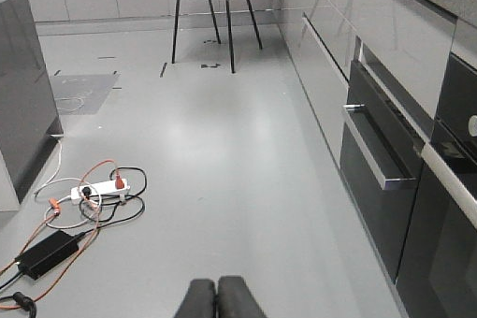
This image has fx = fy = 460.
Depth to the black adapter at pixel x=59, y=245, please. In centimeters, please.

Around 147.9 centimeters

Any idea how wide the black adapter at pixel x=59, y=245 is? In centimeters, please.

Around 9.7 centimeters

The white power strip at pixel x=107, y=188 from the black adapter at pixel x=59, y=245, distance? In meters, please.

Around 0.366 meters

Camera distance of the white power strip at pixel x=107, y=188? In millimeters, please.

Around 1785 millimeters

